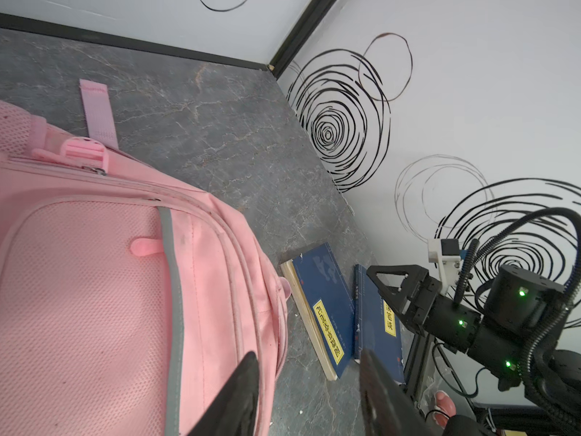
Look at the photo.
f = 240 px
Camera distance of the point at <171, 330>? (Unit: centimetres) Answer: About 20.1 centimetres
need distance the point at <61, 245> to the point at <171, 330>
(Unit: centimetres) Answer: About 9.8 centimetres
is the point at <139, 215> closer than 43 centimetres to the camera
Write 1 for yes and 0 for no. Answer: 1
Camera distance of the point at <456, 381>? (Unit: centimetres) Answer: About 59.8 centimetres
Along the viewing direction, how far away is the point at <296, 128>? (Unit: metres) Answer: About 0.591 metres
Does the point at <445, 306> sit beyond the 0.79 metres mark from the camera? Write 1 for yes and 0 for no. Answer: 0
